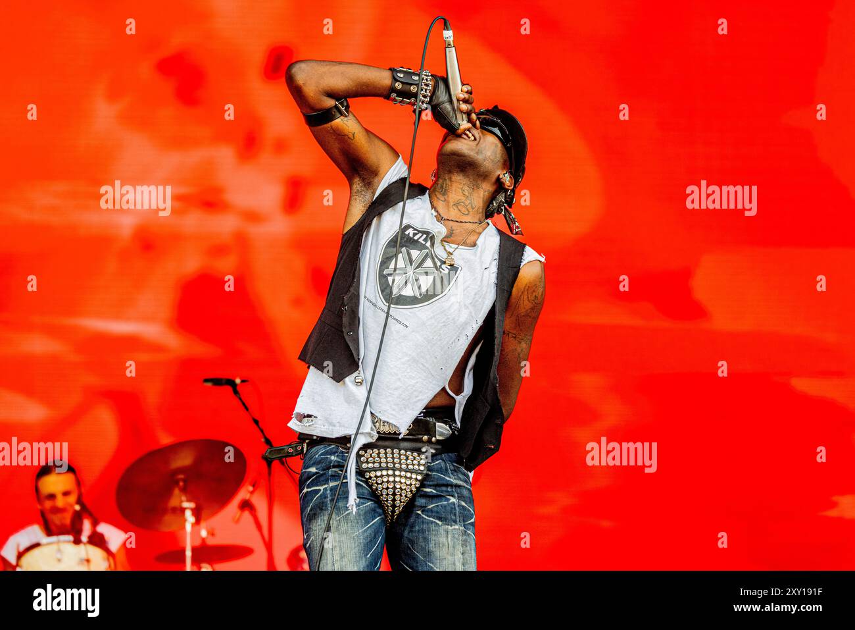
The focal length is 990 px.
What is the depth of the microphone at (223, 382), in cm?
377.3
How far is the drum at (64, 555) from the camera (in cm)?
390.2
